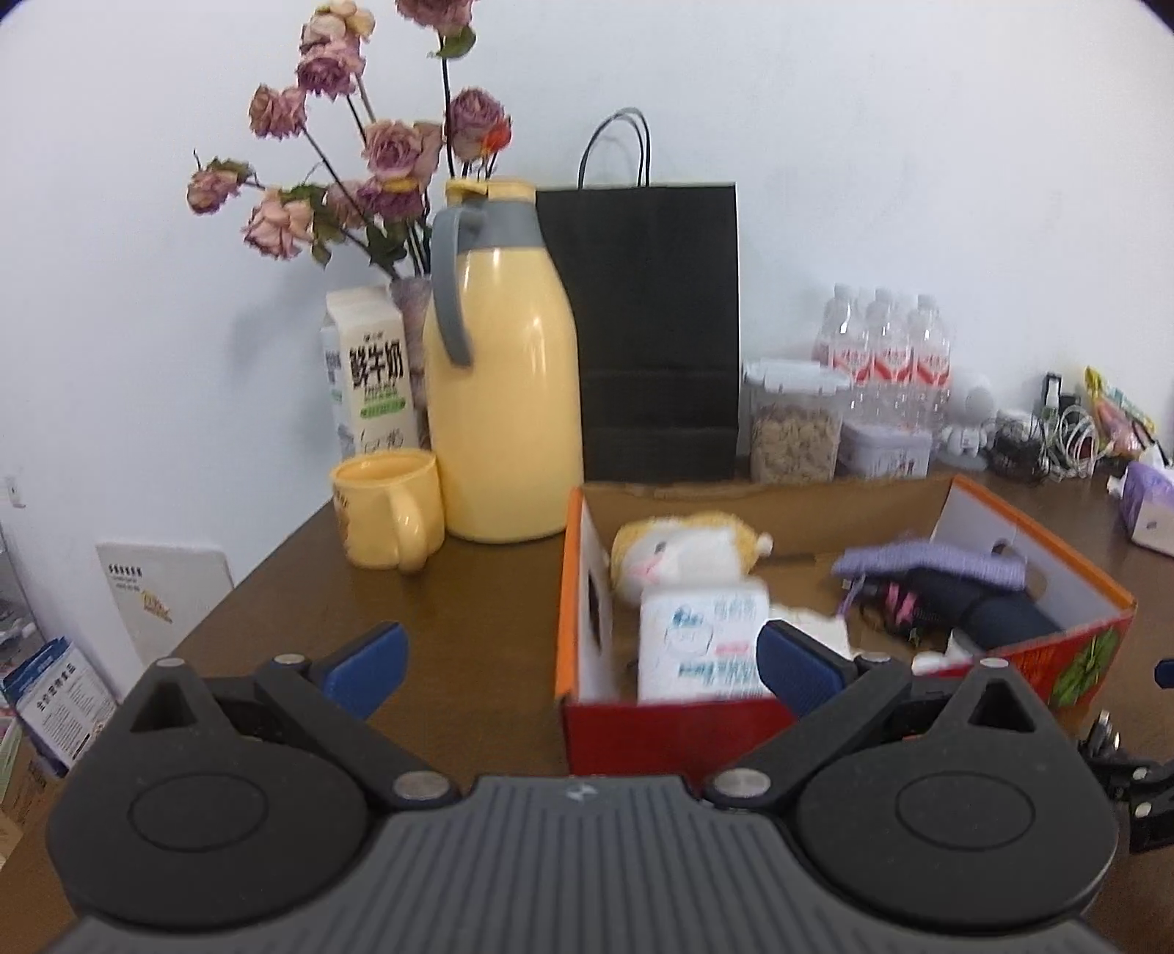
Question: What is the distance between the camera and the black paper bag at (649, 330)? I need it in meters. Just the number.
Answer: 0.551

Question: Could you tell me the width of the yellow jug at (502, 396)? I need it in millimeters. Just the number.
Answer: 132

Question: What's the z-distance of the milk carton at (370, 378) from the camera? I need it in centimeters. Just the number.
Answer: 51.5

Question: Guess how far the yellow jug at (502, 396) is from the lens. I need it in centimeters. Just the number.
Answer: 43.4

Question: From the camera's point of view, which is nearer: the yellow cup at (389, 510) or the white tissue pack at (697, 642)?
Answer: white tissue pack

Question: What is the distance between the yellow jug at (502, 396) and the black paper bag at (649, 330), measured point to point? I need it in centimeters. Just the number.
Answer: 19.9

